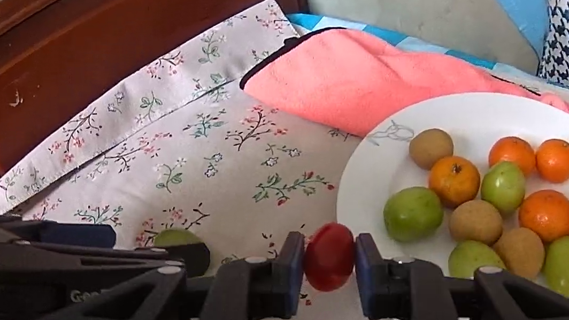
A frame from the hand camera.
1. Which way should the gripper drift, right or left, to steer clear of the white plate at (x=378, y=168)?
left
2. If you ran np.flipud on the photo, which side would the green fruit at (x=414, y=210) appear on, right or left?
right
3. If a portrait-mode effect kept the foreground crisp and blurred the background, which of the red fruit at (x=331, y=251) or the green fruit at (x=414, y=210) would end up sharper?
the red fruit
4. After spinning the image a full circle, would the white plate at (x=378, y=168) lie right or left of centre?
right
